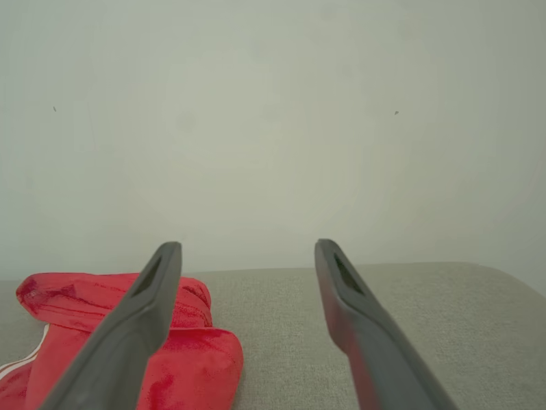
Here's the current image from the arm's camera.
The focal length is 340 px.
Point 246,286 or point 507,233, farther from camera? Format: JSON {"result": "point 507,233"}
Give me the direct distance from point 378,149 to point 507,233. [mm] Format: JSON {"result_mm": 292}
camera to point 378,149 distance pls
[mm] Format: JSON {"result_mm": 587}
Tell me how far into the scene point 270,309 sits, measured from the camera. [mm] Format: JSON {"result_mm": 366}
